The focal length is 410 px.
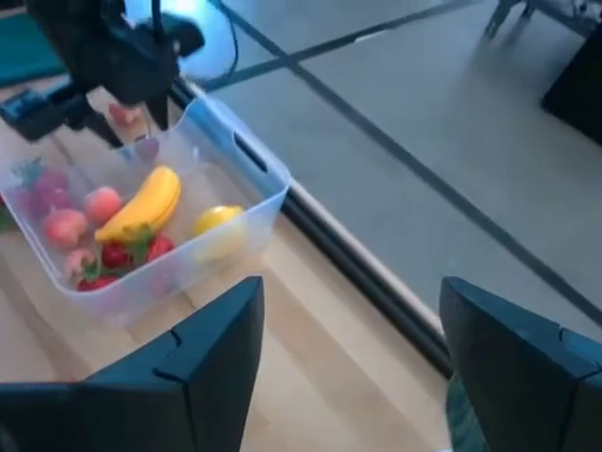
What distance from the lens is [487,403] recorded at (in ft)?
0.268

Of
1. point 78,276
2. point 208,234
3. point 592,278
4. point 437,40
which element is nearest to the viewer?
point 208,234

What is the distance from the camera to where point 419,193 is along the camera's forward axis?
1586 millimetres

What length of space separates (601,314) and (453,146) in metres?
0.883

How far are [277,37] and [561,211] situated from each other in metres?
1.586

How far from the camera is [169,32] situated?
371 mm

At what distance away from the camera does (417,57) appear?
86.76 inches

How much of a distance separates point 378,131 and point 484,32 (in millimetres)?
1382

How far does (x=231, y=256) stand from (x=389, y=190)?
1.267 meters

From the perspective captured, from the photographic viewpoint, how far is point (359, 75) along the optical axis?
2006 millimetres

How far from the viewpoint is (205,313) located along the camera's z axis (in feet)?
0.272

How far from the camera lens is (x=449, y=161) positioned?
1.734m

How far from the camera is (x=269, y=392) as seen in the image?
33.0 centimetres

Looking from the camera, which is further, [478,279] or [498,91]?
[498,91]

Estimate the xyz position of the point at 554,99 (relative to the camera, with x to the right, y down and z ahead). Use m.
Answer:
(1.309, -0.651, 2.010)

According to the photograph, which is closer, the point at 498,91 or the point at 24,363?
the point at 24,363

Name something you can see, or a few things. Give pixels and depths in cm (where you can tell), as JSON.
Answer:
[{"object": "yellow banana", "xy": [141, 205], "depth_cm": 37.4}, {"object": "yellow lemon", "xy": [213, 221]}]

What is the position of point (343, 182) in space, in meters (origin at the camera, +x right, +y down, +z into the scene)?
(0.161, -0.165, 1.550)
